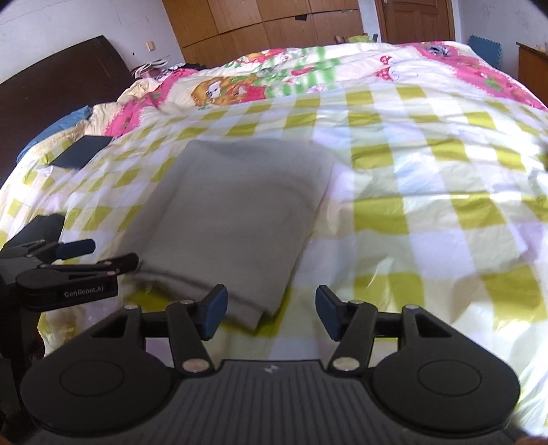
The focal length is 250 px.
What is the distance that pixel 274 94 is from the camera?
550 mm

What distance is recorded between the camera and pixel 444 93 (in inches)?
14.31

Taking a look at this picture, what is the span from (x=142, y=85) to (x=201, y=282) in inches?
54.57

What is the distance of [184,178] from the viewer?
0.298 meters

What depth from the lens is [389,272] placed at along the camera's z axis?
0.188 meters

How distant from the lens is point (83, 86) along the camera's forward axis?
89.9 cm

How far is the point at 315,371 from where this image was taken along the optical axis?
0.055 meters

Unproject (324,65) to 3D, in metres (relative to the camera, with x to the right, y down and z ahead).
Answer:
(0.179, -0.532, 0.695)

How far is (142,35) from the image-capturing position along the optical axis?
138.3cm

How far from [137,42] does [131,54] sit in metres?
0.152

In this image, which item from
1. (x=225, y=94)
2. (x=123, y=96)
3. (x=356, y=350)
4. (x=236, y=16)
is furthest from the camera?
(x=236, y=16)

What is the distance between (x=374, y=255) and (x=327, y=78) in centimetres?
53.4

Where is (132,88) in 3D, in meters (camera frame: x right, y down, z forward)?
(-0.736, -0.759, 1.073)

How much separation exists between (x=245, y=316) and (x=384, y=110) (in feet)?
1.322

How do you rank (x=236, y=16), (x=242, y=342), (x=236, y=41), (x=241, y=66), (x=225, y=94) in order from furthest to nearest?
1. (x=236, y=41)
2. (x=236, y=16)
3. (x=241, y=66)
4. (x=225, y=94)
5. (x=242, y=342)

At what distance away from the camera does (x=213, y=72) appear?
0.974m

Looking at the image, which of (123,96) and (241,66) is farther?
(123,96)

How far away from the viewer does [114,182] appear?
0.438 m

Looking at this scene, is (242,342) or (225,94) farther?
(225,94)

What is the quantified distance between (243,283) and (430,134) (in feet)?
1.061

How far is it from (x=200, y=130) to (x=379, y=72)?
0.477 meters

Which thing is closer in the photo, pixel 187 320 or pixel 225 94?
pixel 187 320

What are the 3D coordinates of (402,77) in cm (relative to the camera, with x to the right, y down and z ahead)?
(32.2, -36.9, 47.9)
